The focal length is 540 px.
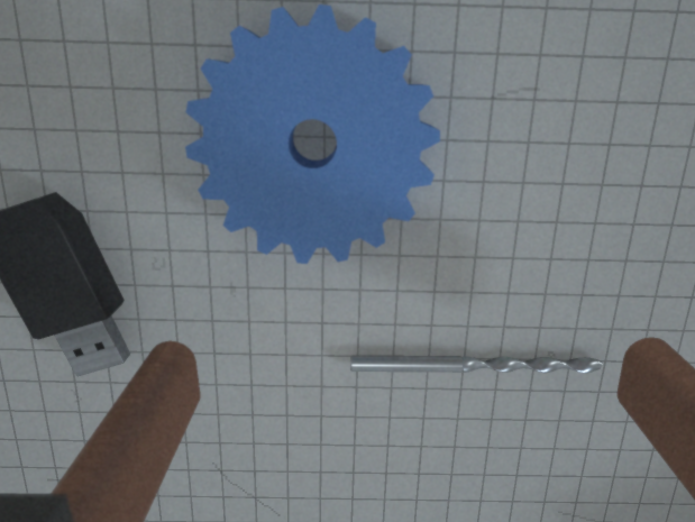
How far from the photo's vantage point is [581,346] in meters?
0.131

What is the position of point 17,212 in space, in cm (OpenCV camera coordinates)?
(-6.7, -1.0, 11.1)

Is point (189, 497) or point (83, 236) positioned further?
point (189, 497)

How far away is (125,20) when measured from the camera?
107 mm

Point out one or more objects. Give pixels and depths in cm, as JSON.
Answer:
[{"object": "gear", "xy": [332, 94], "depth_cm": 10.1}, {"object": "plug", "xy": [58, 280], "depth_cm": 11.4}]

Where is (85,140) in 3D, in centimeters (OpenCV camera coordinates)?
(-5.5, -2.5, 11.5)

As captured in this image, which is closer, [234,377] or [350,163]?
[350,163]

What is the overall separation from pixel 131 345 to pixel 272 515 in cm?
6.1

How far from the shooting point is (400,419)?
0.451 feet

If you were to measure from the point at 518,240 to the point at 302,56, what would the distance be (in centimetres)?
6.1

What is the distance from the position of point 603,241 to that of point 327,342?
0.222ft

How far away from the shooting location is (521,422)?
5.44 inches

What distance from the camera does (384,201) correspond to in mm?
108

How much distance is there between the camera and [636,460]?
0.466 feet

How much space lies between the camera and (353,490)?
0.145 metres

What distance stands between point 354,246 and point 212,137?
3.9 centimetres

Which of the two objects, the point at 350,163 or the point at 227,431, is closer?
the point at 350,163

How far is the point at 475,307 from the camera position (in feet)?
0.418
